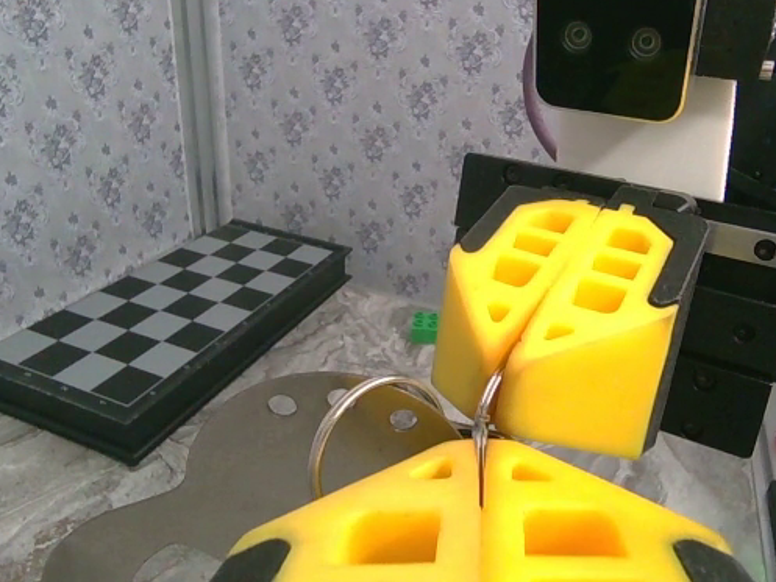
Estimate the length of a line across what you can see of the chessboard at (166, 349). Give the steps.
True size ~ 35.8 cm
Endpoints: (29, 422), (346, 255)
Size in the image = sqrt((346 - 29)**2 + (422 - 255)**2) = 358 px
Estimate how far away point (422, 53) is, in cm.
71.4
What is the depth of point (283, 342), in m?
0.65
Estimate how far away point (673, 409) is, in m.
0.17
